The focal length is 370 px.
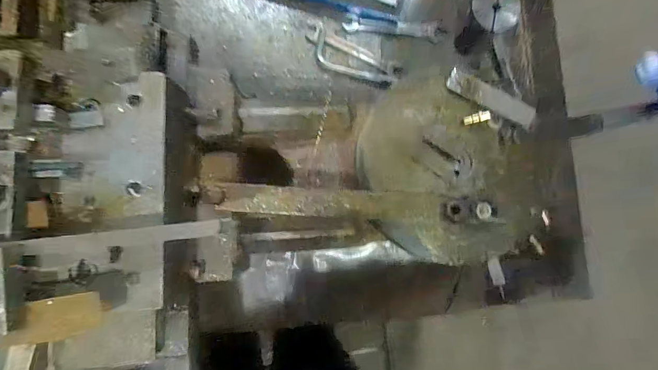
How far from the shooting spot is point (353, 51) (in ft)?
1.70

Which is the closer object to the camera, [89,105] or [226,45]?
[89,105]

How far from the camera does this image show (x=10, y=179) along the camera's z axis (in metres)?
0.25

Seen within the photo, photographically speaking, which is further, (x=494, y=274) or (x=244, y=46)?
(x=244, y=46)

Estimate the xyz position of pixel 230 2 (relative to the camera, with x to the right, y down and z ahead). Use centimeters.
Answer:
(-13.7, -25.5, 51.7)

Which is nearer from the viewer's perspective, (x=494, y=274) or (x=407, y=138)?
(x=407, y=138)

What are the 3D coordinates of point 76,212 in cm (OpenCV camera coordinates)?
(-18.6, 2.0, 28.1)

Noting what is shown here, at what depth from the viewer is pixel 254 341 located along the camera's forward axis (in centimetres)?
52.7

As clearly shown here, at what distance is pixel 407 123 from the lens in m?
0.35

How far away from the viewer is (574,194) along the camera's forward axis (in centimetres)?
47.2

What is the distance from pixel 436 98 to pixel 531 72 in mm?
239

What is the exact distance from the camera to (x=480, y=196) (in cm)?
33.8

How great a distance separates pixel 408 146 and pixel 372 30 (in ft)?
0.81

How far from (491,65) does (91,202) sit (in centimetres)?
49.0

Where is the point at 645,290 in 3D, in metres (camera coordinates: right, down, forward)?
(0.448, 0.149, 0.505)

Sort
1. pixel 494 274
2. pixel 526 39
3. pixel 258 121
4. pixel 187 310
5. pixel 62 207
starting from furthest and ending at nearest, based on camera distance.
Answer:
pixel 526 39 > pixel 494 274 > pixel 258 121 > pixel 187 310 > pixel 62 207

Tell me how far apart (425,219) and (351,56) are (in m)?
0.28

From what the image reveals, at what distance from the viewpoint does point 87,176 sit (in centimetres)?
28.6

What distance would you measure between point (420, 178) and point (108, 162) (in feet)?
0.85

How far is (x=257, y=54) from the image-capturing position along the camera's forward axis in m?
0.51

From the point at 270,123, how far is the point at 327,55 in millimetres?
189

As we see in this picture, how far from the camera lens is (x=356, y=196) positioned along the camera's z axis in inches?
13.06

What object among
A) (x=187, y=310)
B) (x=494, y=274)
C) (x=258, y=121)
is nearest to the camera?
(x=187, y=310)
